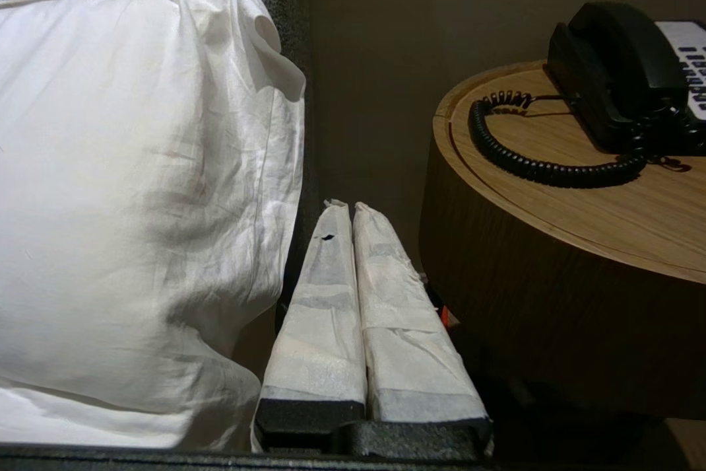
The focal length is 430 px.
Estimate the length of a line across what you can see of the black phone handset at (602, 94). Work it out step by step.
Actual span ≈ 18.2 cm
Edge pixels: (488, 159), (675, 54)
Span in the image = √((675 − 488)² + (159 − 54)²) = 214 px
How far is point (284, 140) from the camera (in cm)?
39.1
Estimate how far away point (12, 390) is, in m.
0.246
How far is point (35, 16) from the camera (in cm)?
37.2
